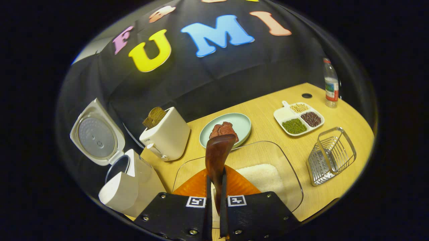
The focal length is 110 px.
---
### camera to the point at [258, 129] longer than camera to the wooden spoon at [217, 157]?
yes

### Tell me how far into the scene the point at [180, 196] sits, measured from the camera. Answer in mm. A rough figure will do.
65 mm

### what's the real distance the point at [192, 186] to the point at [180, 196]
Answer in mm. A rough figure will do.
25 mm

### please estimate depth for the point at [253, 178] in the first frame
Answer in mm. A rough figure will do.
227 mm

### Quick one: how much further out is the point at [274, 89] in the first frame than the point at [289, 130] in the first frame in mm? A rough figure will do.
286 mm

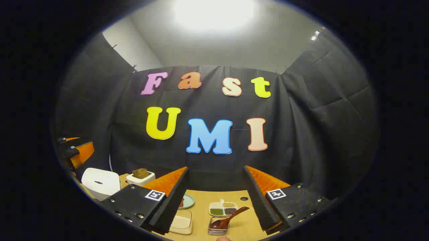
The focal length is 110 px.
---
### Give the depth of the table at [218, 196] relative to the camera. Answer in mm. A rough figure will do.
616 mm

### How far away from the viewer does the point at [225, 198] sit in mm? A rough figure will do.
574 mm

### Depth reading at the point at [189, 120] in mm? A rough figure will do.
889 mm

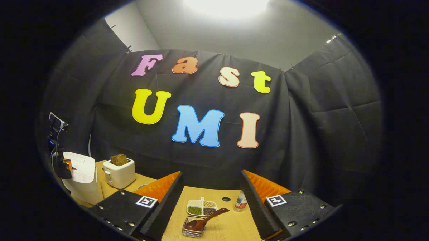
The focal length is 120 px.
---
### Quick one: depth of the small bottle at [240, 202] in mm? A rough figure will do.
431 mm

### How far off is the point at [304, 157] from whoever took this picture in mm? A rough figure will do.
591 mm

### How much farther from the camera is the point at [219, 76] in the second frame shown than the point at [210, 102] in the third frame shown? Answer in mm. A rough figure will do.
160 mm

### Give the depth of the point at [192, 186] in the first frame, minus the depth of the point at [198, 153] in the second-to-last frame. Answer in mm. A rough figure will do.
-731 mm

